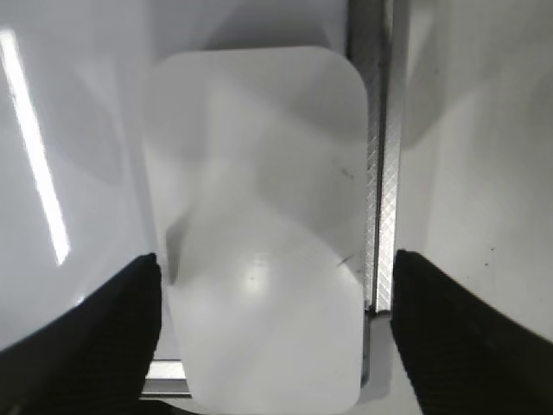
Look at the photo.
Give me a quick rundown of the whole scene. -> A pale, smooth slab with rounded corners fills the middle of the view, next to a textured metallic strip on its right. Around it are gray and off-white surfaces, with a bright streak of reflected light at the left. Two dark, blurry shapes, likely gripper fingers, come in from the lower sides.
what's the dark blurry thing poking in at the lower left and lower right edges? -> Probably the gripper's fingers
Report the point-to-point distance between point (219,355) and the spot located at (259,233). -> Roughly 5.0 centimetres in a straight line.
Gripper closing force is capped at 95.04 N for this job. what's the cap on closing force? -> 95.04 N
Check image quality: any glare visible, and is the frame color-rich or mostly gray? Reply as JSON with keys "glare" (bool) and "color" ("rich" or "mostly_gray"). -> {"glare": true, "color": "mostly_gray"}
